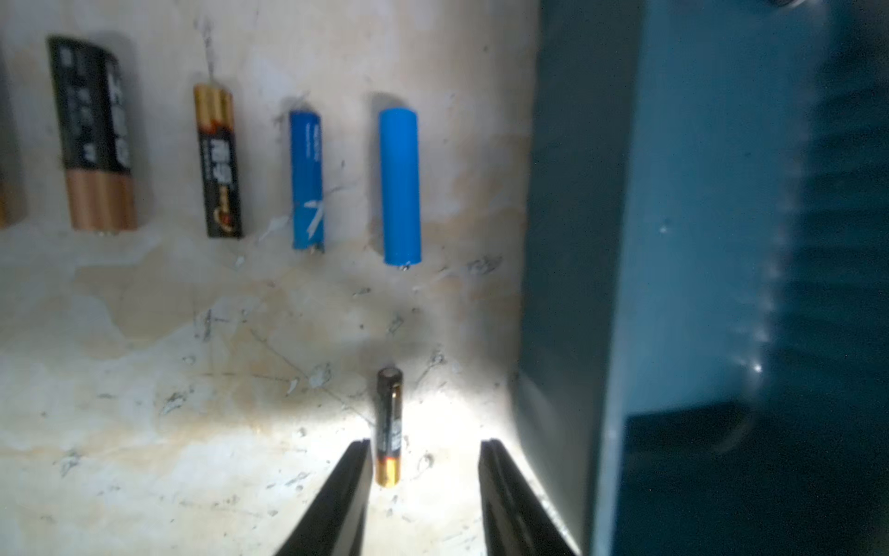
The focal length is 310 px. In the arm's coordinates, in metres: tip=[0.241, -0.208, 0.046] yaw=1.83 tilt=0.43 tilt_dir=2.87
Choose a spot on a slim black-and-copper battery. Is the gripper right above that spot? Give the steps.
Slim black-and-copper battery: at (389, 429)
Going straight down, the gripper lands at: (415, 398)
Error right in the picture ≈ -0.012 m
Error up in the picture ≈ -0.006 m
Picture right, in the arm's axes = (cos(yaw), sin(yaw)) = (cos(1.83), sin(1.83)) = (-0.256, 0.967)
Picture up, in the arm's axes = (-sin(yaw), cos(yaw)) = (-0.967, -0.256)
Move = error right × picture right + error up × picture up = -0.012 × (-0.256, 0.967) + (-0.006) × (-0.967, -0.256) = (0.009, -0.010) m
Target = tip + move = (0.241, -0.208) + (0.009, -0.010) = (0.250, -0.218) m
Length of the move = √(0.009² + (-0.010)²) = 0.013 m
Lined up (within 0.02 m)? 0.013 < 0.02, so yes
